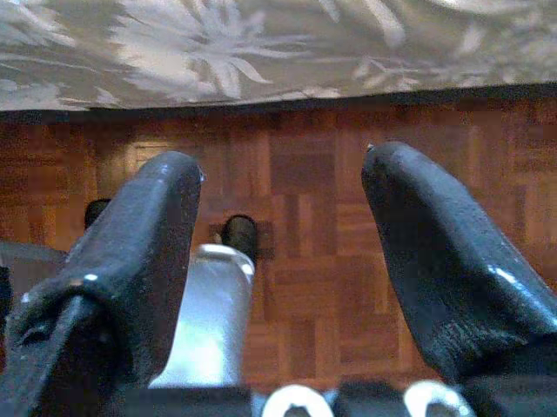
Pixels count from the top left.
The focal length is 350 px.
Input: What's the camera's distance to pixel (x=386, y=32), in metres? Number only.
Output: 0.380
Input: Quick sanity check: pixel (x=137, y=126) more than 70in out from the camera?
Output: No
